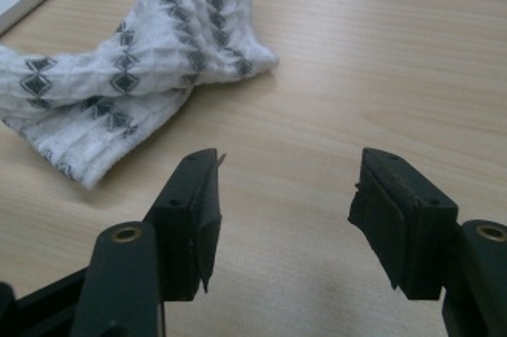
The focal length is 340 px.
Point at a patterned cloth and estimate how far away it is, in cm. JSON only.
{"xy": [82, 102], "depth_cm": 15.9}
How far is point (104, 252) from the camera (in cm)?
6.1
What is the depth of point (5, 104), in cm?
14.8
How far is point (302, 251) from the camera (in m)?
0.139
